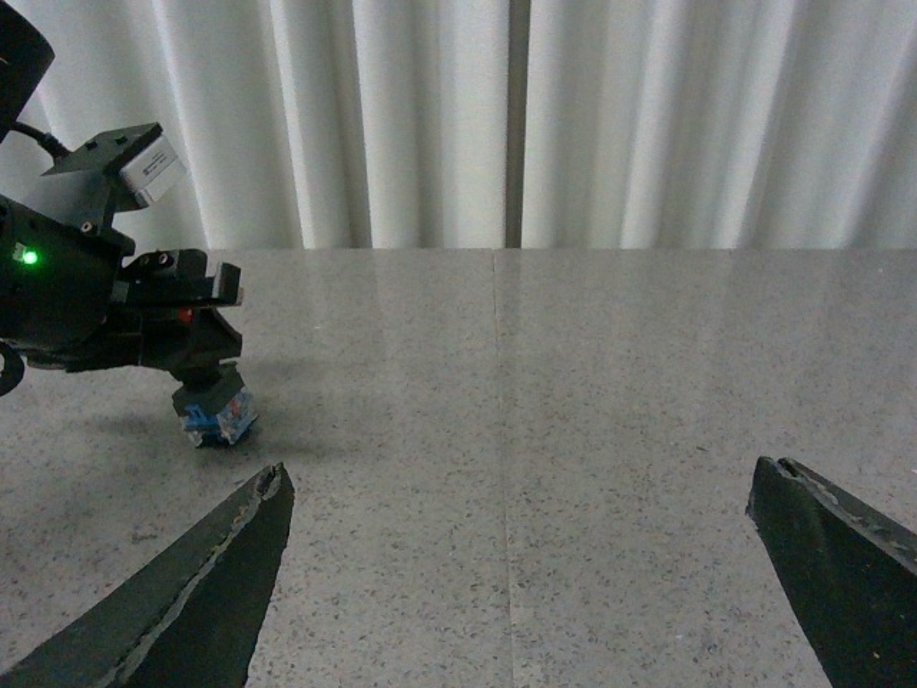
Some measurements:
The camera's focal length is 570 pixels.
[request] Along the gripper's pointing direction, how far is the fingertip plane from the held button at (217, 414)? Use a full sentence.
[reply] The held button at (217, 414) lies ahead of the gripper tips, along the gripper axis, by 0.185 m.
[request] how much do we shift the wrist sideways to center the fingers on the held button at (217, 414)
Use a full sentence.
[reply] To line the gripper up with the held button at (217, 414), it needs to move 0.146 m left.
